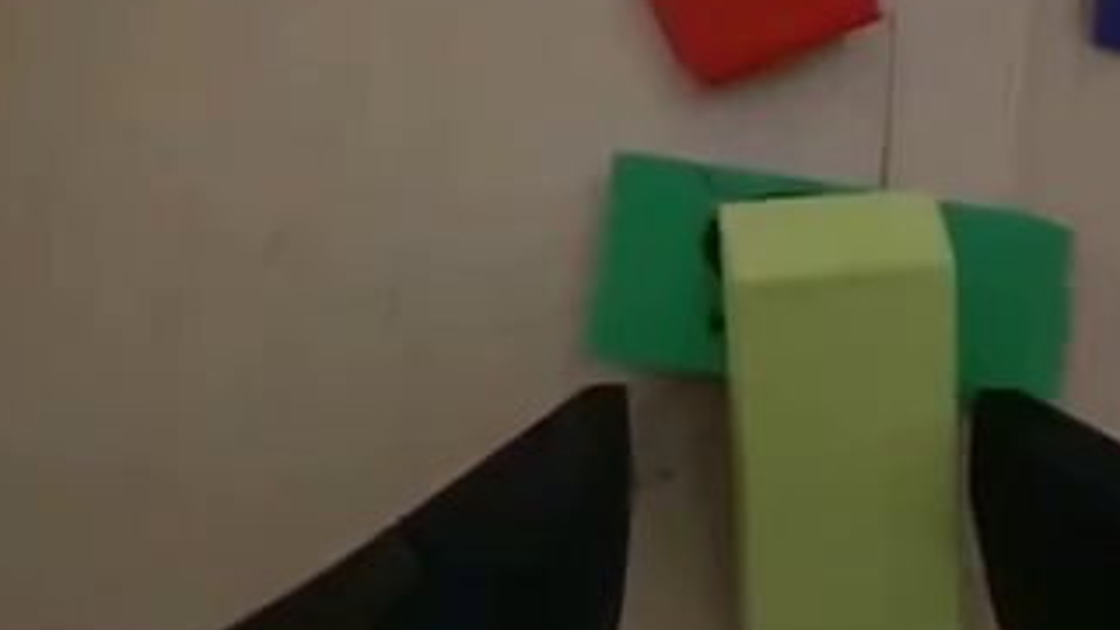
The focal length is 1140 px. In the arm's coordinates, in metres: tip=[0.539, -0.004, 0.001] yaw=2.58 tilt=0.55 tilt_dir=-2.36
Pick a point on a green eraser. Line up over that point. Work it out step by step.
Green eraser: at (838, 260)
Going straight down, the gripper lands at: (823, 453)
Error right in the image ≈ -0.002 m
Error up in the image ≈ 0.016 m
Image right, in the arm's axes = (cos(yaw), sin(yaw)) = (cos(2.58), sin(2.58)) = (-0.846, 0.533)
Image up, in the arm's axes = (-sin(yaw), cos(yaw)) = (-0.533, -0.846)
Move = error right × image right + error up × image up = -0.002 × (-0.846, 0.533) + 0.016 × (-0.533, -0.846) = (-0.007, -0.015) m
New position = tip + move = (0.539, -0.004) + (-0.007, -0.015) = (0.532, -0.019) m
Length of the move = √((-0.007)² + (-0.015)²) = 0.017 m
Already lined up (within 0.02 m)? 0.017 < 0.02, so yes
